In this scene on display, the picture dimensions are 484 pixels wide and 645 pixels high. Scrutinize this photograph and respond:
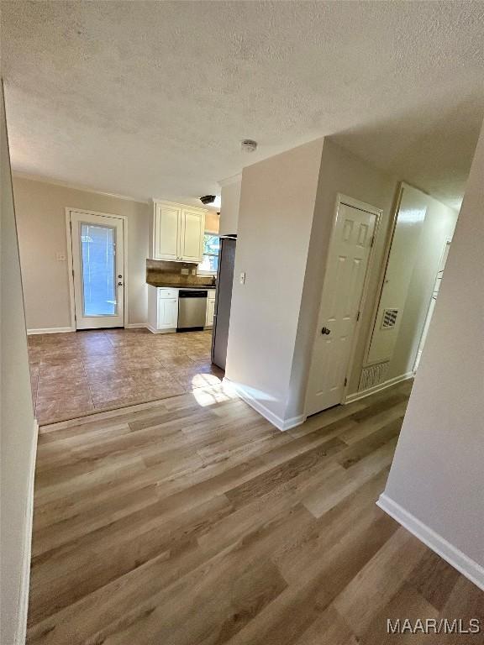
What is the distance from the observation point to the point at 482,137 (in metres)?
1.25

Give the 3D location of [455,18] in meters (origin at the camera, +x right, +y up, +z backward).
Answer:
(0.79, 1.12, -0.94)

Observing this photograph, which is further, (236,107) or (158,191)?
(158,191)

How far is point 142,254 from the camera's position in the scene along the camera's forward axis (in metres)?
4.97

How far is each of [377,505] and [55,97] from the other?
345 centimetres

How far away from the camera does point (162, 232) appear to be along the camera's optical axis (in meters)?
4.67

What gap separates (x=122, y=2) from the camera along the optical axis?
1.01m

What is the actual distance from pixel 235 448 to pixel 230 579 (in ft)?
2.94

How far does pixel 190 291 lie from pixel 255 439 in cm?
342

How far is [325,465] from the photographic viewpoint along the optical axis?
1.99 metres

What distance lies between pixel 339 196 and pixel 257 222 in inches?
30.0

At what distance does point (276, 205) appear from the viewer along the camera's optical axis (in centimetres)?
227

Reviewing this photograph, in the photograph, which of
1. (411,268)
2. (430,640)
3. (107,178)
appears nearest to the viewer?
(430,640)

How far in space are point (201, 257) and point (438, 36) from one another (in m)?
4.53

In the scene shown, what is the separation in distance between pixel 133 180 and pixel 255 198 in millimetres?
2068

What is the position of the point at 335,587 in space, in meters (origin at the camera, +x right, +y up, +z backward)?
(0.45, -1.28, -1.23)

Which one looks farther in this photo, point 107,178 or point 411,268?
point 107,178

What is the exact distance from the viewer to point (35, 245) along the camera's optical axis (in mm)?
4027

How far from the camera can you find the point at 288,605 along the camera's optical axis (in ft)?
3.77

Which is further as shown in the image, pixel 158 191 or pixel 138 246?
pixel 138 246

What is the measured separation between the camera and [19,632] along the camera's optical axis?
938 mm

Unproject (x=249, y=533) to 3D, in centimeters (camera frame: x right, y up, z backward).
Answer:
(5, -120, -145)

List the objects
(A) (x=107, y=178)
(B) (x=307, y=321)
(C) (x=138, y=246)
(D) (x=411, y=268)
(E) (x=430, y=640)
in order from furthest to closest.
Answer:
(C) (x=138, y=246)
(A) (x=107, y=178)
(D) (x=411, y=268)
(B) (x=307, y=321)
(E) (x=430, y=640)
